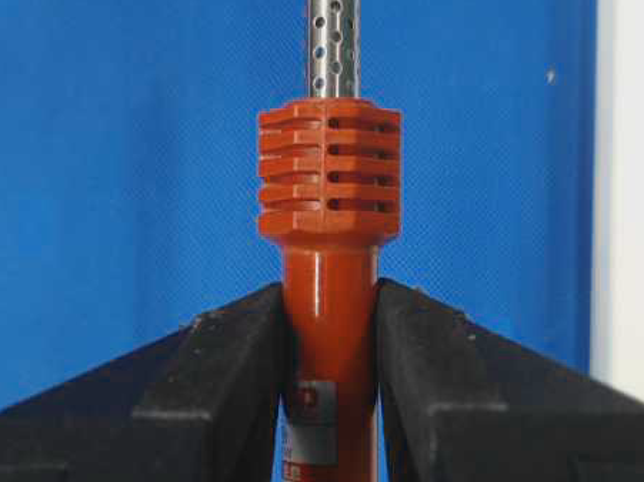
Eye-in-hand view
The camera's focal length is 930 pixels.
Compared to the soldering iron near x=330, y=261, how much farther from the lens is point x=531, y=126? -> 4.6 inches
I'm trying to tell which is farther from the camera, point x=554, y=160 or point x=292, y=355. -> Point x=554, y=160
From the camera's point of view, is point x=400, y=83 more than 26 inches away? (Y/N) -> N
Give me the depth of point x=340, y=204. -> 5.8 inches
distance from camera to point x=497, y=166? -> 10.4 inches
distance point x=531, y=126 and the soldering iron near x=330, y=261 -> 5.4 inches
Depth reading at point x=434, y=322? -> 4.6 inches
